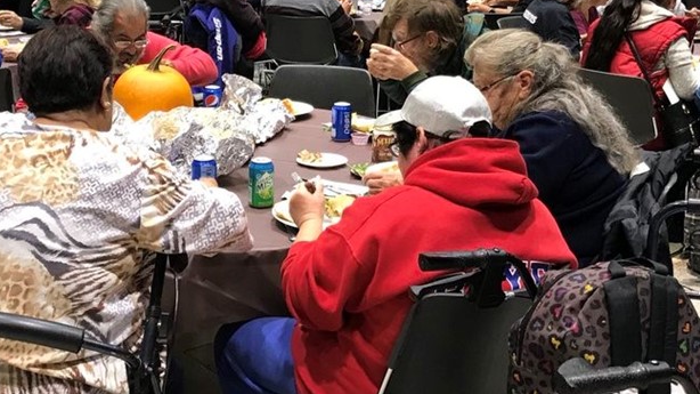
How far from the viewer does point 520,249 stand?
206 cm

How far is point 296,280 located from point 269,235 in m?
0.41

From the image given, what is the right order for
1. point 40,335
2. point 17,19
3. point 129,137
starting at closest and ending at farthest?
point 40,335 < point 129,137 < point 17,19

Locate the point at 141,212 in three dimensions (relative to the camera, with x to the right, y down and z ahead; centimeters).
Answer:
(-41, 3, 198)

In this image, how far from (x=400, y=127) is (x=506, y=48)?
2.55 ft

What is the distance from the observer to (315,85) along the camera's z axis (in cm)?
409

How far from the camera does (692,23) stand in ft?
16.2

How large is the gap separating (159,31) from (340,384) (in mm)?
5521

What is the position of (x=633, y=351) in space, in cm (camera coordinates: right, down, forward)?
(43, 23, 161)

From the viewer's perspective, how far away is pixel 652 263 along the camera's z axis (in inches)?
70.8

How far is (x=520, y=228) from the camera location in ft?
6.81

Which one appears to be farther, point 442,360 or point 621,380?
point 442,360

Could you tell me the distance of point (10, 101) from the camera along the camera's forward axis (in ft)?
13.9

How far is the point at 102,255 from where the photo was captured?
76.6 inches

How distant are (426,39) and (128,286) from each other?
6.38 feet

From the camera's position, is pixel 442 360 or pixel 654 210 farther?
pixel 654 210

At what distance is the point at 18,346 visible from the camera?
188cm

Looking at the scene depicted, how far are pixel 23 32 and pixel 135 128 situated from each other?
3.22 metres

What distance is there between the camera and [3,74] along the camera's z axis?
12.9ft

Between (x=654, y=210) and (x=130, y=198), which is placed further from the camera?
(x=654, y=210)

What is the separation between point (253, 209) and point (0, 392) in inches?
36.4

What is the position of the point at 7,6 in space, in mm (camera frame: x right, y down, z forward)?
(-2355, -1311, 6853)

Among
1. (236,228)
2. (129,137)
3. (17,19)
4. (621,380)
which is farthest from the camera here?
(17,19)
